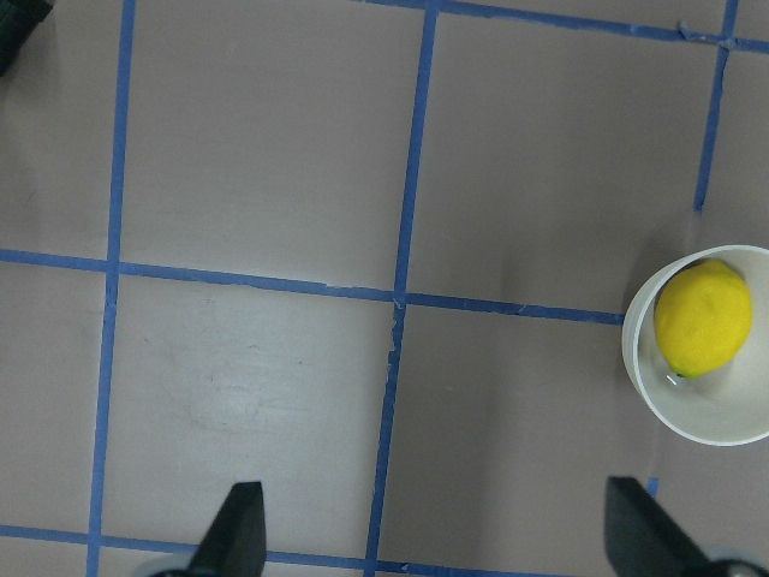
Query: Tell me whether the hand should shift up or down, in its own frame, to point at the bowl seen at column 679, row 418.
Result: down
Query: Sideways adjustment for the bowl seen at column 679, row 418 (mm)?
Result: 214 millimeters right
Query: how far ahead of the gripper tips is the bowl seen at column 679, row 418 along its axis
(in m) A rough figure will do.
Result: about 0.27 meters
